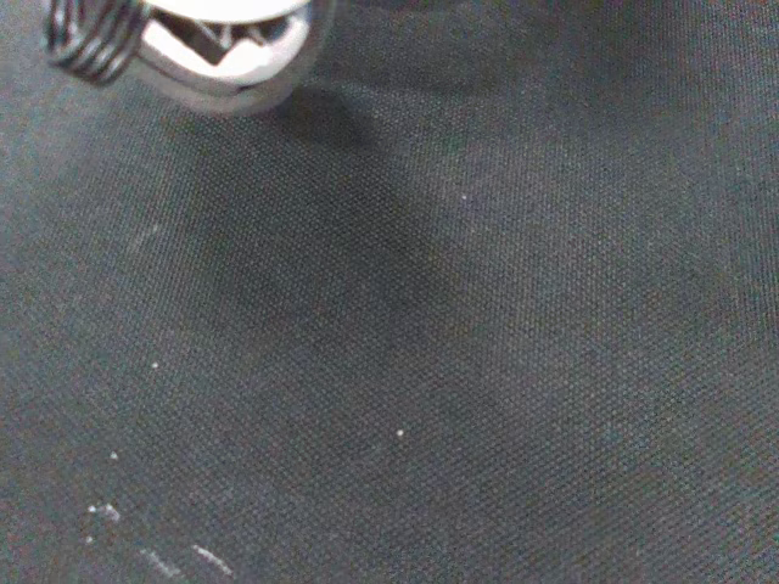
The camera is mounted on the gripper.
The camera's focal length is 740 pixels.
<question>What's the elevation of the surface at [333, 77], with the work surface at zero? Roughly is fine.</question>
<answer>0 millimetres.</answer>
